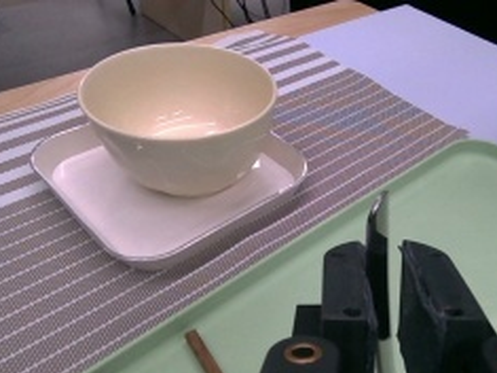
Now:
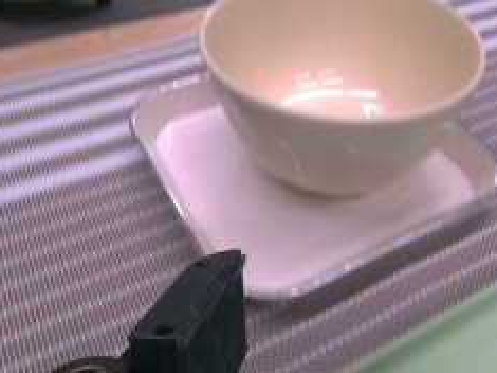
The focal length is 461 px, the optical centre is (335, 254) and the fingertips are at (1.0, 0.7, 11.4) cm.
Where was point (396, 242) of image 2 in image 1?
[238, 216]
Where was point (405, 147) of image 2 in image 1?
[237, 154]
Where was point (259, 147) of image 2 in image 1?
[134, 169]
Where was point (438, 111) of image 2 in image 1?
[252, 124]
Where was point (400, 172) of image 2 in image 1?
[239, 173]
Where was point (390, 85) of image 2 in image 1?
[222, 114]
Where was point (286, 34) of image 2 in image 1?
[143, 88]
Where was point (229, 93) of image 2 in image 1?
[107, 134]
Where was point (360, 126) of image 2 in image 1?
[202, 140]
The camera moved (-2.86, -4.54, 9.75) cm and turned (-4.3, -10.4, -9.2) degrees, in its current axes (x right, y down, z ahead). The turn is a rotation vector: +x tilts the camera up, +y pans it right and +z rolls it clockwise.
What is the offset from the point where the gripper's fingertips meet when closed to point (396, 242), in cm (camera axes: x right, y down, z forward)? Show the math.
Match in image 1: (238, 216)
Lens distortion: small
Corrected for the turn = (238, 216) rotated by (4.3, 10.4, 9.2) degrees = (332, 174)
Disparity in y = 174 - 242 = -68 px
Pixels from centre = 174 - 254 = -80 px
Depth = (focal length * move down - pixels from centre * move ahead) / disparity = (461 * (-4.54) - (-80) * 9.75) / (-68) = (-2092.94 - (-780)) / (-68) = -1312.94 / (-68) = 19.3 cm
Right of the camera = (x - centre x) * depth / focal length = (396 - 335) * 19.3 / 461 = 2.6 cm
Down from the camera = (y - centre y) * depth / focal length = (242 - 254) * 19.3 / 461 = -0.5 cm
From the fingertips = (right, down, depth) - fingertips = (2.6, -0.5, 19.3) - (1.0, 0.7, 11.4) = (1.6, -1.2, 7.9) cm
Is that point where the fingertips would close? no
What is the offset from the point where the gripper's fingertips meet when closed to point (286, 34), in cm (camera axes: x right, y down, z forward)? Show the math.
Match in image 1: (143, 88)
Lens distortion: small, but there's too little parallax to triangulate reliably
Estimated depth ~ 23.3 cm
Right of the camera = (x - centre x) * depth / focal length = (286 - 335) * 23.3 / 461 = -2.5 cm
Down from the camera = (y - centre y) * depth / focal length = (34 - 254) * 23.3 / 461 = -11.1 cm
From the fingertips = (right, down, depth) - fingertips = (-2.5, -11.1, 23.3) - (1.0, 0.7, 11.4) = (-3.5, -11.8, 11.9) cm
Is that point where the fingertips would close? no
